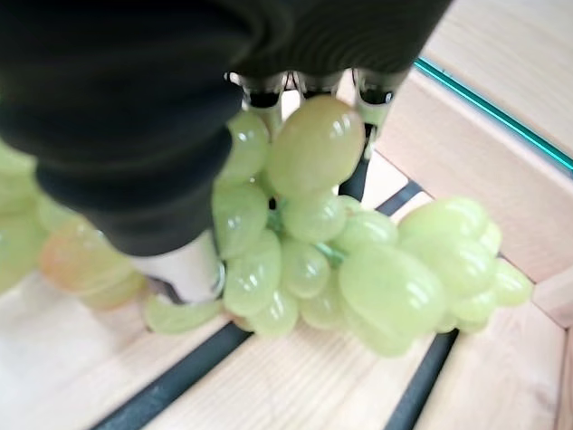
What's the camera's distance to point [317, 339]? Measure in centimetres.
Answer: Point [317, 339] sits about 13.6 centimetres away.
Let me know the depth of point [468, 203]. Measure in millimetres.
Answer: About 130 millimetres.
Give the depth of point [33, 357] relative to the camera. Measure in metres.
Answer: Around 0.101 metres.
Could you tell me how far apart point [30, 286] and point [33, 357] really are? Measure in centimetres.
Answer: Roughly 3.1 centimetres.
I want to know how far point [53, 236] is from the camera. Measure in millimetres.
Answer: That's 102 millimetres.
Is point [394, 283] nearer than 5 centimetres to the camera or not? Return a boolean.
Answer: False
